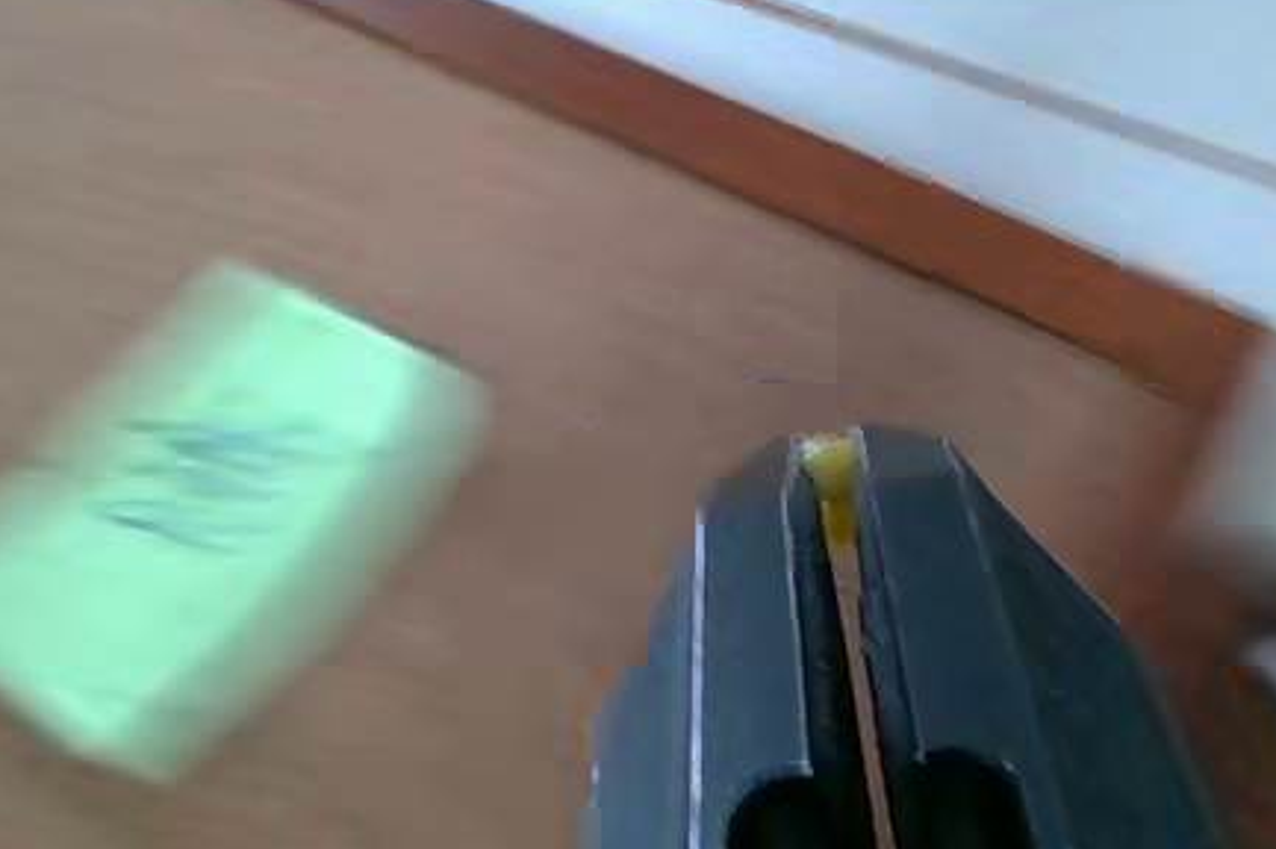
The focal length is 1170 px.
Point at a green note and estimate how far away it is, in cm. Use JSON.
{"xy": [201, 520], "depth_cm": 18.1}
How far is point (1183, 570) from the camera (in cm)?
16.2
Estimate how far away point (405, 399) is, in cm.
18.9
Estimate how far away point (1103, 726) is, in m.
0.064
